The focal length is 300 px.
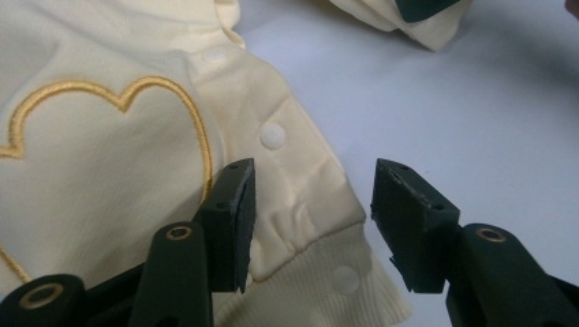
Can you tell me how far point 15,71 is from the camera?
9.4 cm

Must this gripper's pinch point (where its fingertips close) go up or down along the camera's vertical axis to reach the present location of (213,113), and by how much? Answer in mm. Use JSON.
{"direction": "up", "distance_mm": 26}

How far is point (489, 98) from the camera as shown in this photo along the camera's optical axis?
0.181 meters

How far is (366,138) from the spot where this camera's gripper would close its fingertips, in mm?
50

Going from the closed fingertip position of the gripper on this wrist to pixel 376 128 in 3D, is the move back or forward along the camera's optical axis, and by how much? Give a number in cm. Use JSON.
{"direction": "forward", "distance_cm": 3.9}

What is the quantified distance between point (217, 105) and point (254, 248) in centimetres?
5.5

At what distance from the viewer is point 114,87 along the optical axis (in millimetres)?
97

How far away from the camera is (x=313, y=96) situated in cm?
15.3

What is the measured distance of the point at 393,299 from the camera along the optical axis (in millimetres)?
92

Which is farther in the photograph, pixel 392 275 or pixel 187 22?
pixel 187 22

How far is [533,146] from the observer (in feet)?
0.566

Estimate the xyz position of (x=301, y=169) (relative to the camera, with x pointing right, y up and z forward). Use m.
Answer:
(0.004, -0.002, 0.108)

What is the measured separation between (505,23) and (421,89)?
11.4 cm

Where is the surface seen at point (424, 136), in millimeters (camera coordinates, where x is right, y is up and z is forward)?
(72, 14, 157)

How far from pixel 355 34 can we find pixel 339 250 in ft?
0.446

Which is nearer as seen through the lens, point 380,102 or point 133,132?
point 133,132

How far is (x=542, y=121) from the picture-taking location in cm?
18.3

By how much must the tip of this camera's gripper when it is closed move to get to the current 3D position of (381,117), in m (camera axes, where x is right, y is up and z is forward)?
(0.039, 0.032, 0.043)

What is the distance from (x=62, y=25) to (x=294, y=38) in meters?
0.106

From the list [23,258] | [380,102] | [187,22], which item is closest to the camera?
[23,258]

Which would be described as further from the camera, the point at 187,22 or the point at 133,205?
the point at 187,22

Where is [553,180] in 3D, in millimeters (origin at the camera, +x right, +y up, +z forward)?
(148, -9, 165)

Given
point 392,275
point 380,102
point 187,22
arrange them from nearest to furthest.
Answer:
1. point 392,275
2. point 187,22
3. point 380,102

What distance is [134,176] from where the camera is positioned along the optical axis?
0.096m

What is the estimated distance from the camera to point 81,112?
93 millimetres

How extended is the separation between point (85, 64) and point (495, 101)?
0.212m

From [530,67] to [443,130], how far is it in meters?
0.103
